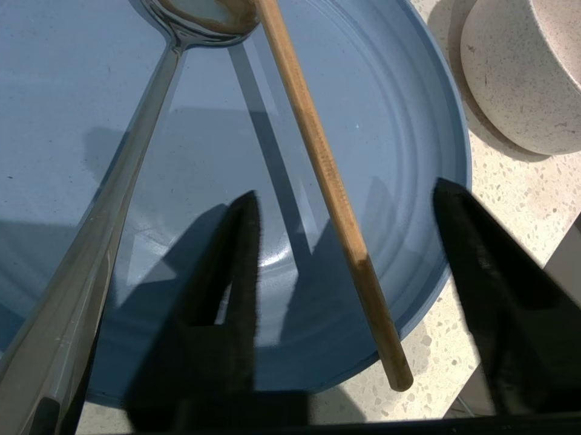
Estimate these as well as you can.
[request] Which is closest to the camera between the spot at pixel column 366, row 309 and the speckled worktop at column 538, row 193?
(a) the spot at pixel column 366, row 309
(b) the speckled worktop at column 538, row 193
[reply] (a)
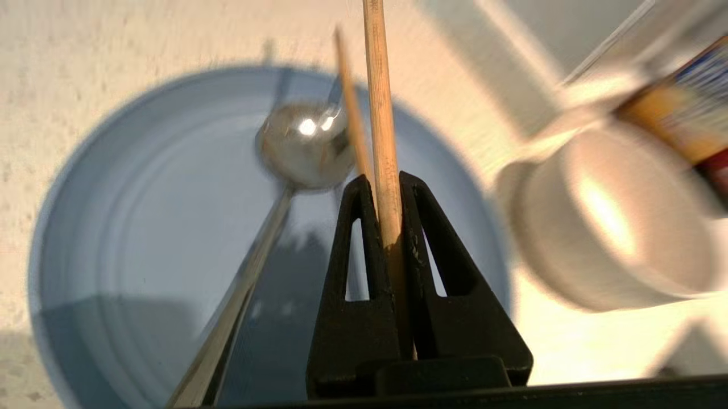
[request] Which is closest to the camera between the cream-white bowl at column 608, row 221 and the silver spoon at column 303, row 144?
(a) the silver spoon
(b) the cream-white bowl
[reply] (a)
